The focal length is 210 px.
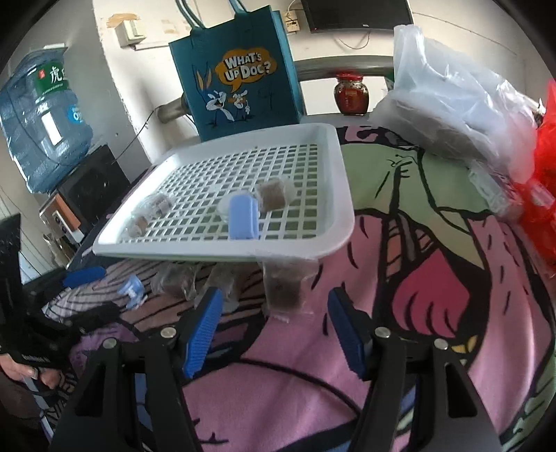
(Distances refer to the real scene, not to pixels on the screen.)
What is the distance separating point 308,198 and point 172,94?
69.4 cm

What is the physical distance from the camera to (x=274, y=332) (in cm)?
13.3

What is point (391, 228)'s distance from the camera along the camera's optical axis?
0.554 feet

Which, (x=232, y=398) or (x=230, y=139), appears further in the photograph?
(x=230, y=139)

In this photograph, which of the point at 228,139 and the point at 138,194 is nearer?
the point at 138,194

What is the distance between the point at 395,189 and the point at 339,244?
128 millimetres

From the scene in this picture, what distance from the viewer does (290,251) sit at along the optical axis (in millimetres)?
134

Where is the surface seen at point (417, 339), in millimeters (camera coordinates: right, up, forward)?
(91, -67, 102)

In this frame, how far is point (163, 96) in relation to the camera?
1.701ft

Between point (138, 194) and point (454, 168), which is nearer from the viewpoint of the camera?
point (454, 168)

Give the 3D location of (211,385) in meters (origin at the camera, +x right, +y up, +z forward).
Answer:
(-0.043, -0.101, 0.112)

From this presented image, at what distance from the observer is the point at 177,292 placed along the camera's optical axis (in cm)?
16.2

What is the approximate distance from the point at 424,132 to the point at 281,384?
1.110 feet

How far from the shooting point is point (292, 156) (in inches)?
11.06

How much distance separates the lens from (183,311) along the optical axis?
0.160 metres

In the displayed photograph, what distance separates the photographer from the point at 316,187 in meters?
0.217

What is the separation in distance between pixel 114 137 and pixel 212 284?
62.6cm

